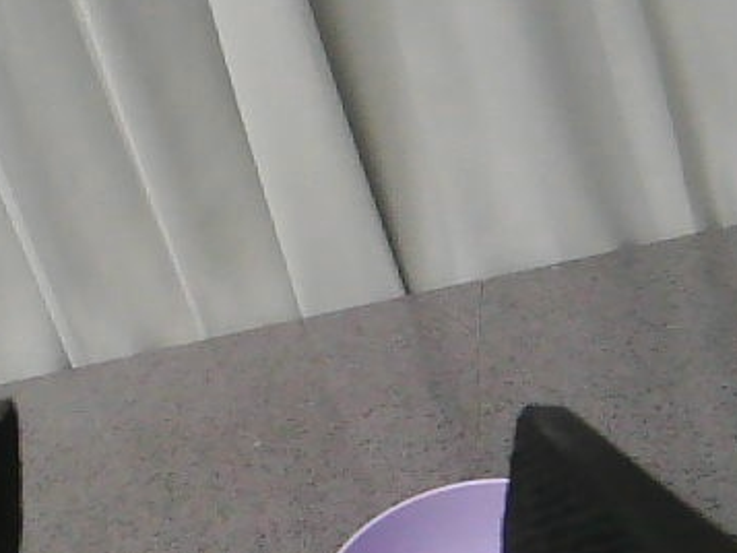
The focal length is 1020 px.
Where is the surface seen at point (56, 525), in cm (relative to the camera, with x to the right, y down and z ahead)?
(-21.0, 16.8, 68.1)

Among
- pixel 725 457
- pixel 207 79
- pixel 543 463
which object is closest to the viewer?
pixel 543 463

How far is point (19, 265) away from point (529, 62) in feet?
1.590

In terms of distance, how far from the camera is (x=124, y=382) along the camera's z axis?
0.867 metres

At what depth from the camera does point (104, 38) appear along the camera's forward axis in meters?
0.801

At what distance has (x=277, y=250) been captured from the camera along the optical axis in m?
0.878

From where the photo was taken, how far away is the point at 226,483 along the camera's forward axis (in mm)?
668

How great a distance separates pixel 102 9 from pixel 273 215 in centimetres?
22.0

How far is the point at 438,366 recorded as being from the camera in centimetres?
73.5

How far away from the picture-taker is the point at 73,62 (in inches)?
32.49

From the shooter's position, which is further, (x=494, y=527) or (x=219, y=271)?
(x=219, y=271)

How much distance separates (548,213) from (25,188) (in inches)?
17.50

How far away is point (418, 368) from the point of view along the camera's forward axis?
2.428 feet

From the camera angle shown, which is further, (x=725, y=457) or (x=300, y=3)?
(x=300, y=3)

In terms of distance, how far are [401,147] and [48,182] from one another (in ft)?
1.014

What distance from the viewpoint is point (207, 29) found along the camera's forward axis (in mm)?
809

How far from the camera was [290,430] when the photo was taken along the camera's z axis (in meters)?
0.709

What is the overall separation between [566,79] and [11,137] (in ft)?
1.510

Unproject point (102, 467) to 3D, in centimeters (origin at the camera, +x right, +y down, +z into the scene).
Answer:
(-19.4, 14.0, 73.7)

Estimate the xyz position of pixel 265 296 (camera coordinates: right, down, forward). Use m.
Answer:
(-0.091, 0.018, 0.893)

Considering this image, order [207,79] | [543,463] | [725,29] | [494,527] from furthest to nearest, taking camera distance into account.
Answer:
[207,79] > [725,29] > [494,527] > [543,463]

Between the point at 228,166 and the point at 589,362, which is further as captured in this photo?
the point at 228,166

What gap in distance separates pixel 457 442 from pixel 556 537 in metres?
0.535
